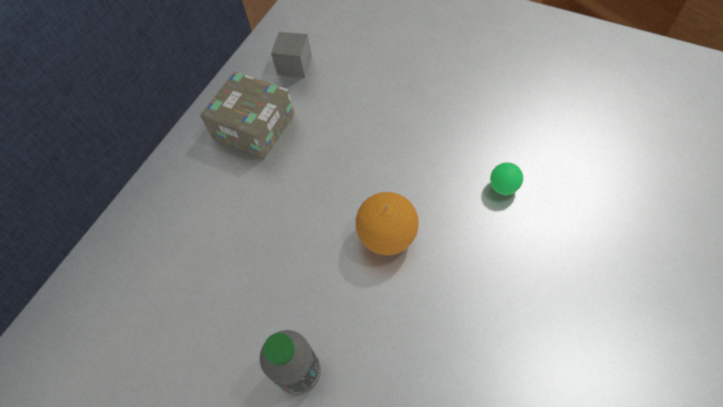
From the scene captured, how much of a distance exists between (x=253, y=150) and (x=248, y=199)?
0.078 metres

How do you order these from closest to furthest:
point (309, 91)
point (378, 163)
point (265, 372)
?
point (265, 372) < point (378, 163) < point (309, 91)

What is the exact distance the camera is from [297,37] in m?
0.818

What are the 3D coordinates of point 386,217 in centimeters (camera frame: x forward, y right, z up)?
(61.9, 3.0, -1.7)

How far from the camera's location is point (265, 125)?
0.728 metres

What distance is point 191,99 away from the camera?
1.244 m

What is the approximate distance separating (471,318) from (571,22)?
0.552 meters

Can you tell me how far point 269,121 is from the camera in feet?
2.411

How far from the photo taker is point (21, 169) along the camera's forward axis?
89.8 centimetres

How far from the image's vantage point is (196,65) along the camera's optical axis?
3.979 feet

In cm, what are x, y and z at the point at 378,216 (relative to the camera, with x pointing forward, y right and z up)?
(62.1, 2.0, -1.5)

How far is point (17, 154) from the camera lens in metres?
0.880

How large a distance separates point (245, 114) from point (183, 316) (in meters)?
0.293

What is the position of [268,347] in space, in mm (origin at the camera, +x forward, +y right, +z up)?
(508, -93, -144)

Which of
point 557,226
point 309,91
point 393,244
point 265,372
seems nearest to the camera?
point 265,372

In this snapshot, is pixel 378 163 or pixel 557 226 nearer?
pixel 557 226

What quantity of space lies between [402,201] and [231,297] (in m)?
0.254

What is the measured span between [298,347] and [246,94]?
398 millimetres

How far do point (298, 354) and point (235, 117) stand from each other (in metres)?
0.369

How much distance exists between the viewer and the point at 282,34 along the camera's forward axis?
2.702 feet

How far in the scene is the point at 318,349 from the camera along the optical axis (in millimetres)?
621

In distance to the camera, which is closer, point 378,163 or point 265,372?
point 265,372
